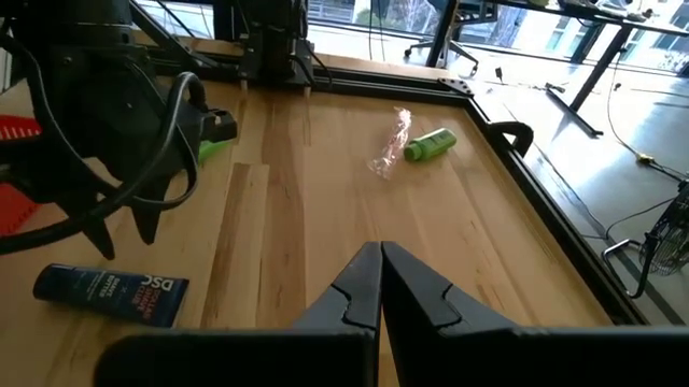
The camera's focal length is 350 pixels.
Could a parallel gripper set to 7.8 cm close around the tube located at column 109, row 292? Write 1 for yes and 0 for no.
1
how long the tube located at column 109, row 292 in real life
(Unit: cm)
About 10.9 cm
